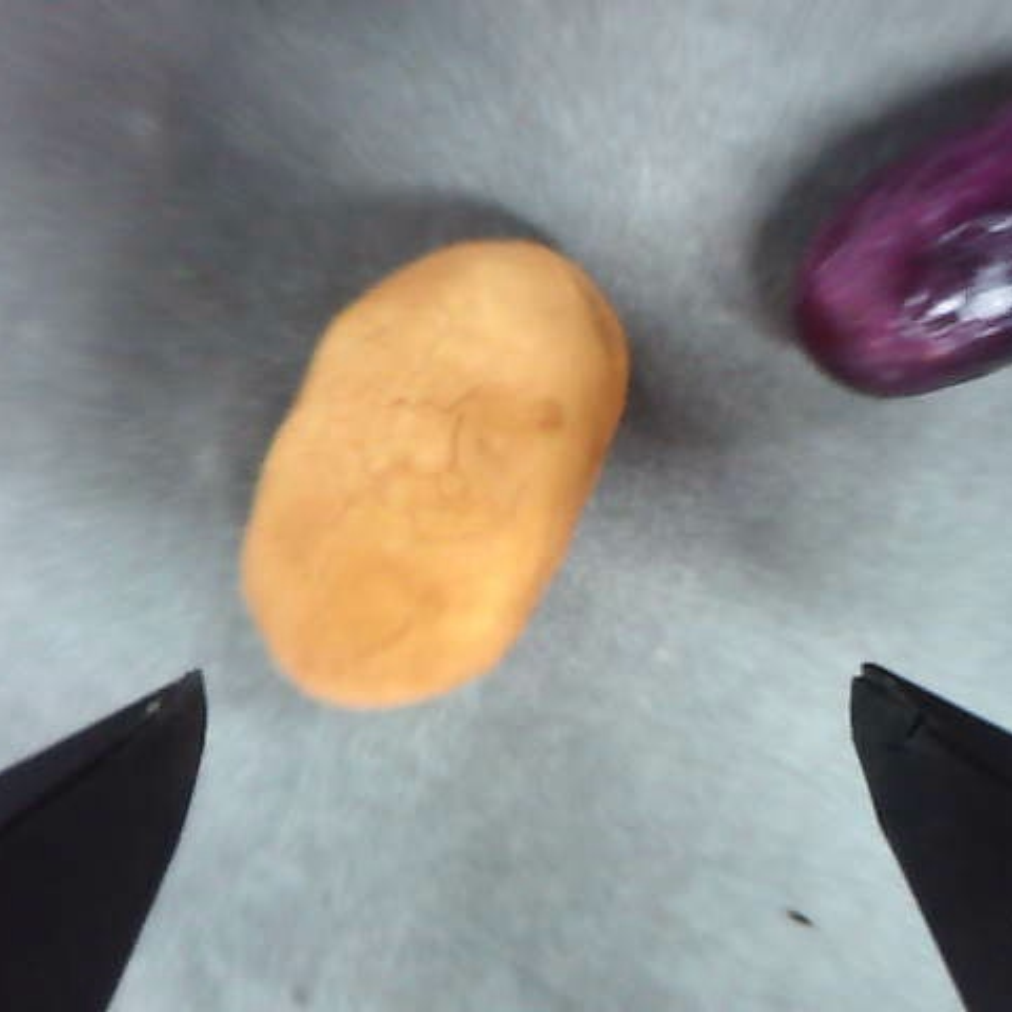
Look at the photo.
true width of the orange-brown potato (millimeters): 53
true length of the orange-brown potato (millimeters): 88
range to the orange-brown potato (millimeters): 156
